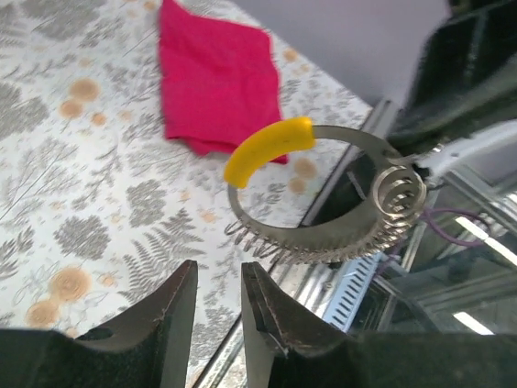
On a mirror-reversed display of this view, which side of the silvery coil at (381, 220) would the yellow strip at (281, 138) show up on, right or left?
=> right
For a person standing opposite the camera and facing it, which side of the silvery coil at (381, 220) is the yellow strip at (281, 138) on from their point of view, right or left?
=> right
